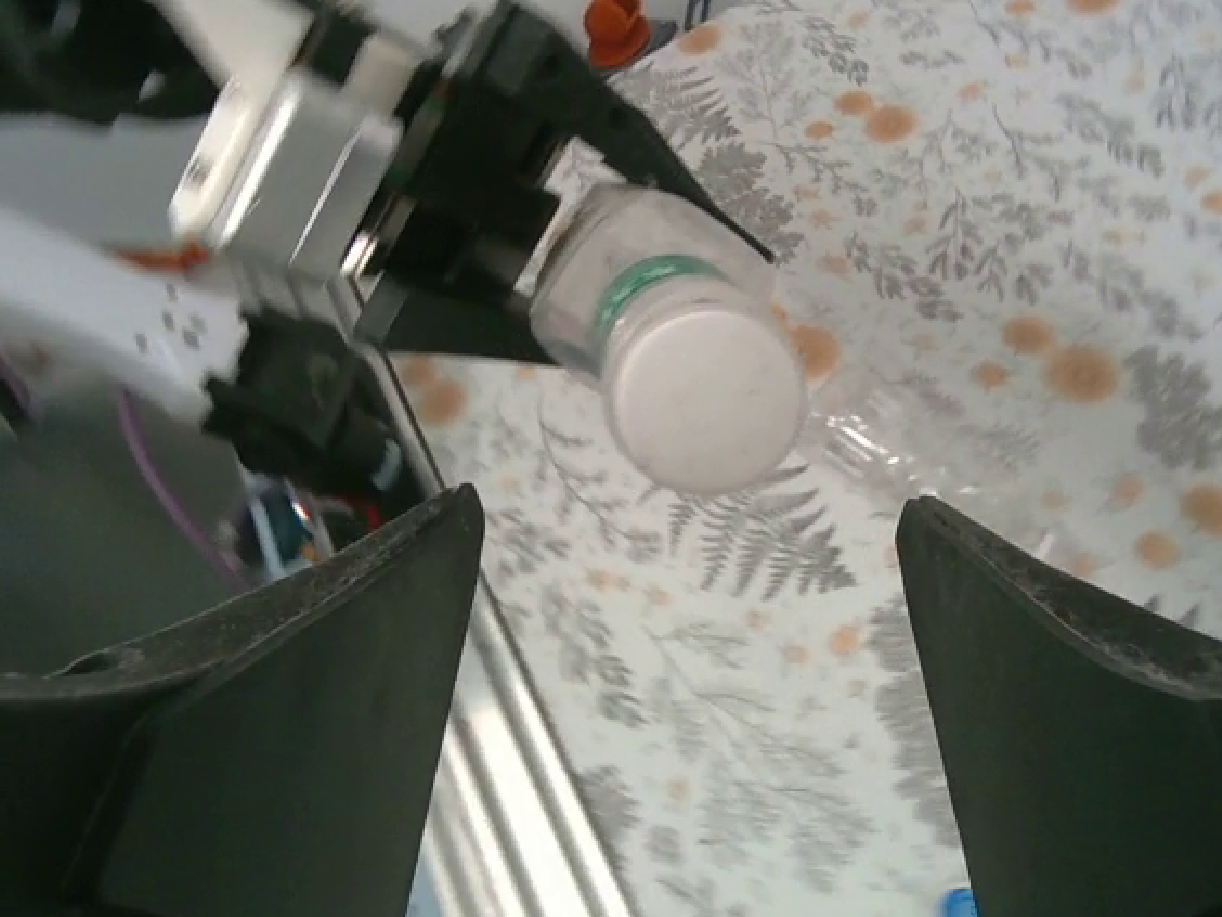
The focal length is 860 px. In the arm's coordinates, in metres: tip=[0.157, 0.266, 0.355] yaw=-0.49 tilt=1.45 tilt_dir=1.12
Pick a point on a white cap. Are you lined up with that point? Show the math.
White cap: at (700, 397)
Going straight down, the gripper lands at: (853, 797)
Offset right in the picture: about 0.001 m
Offset up in the picture: about 0.026 m
Picture right, in the arm's axes = (cos(yaw), sin(yaw)) = (cos(-0.49), sin(-0.49)) = (0.882, -0.471)
Picture up, in the arm's axes = (-sin(yaw), cos(yaw)) = (0.471, 0.882)
Move = offset right * picture right + offset up * picture up = 0.001 * (0.882, -0.471) + 0.026 * (0.471, 0.882) = (0.013, 0.022) m
Target = tip + move = (0.157, 0.266) + (0.013, 0.022) = (0.170, 0.288) m
Distance to move = sqrt(0.013^2 + 0.022^2) = 0.026 m
Lined up (within 0.02 m)? 0.026 >= 0.02, so no
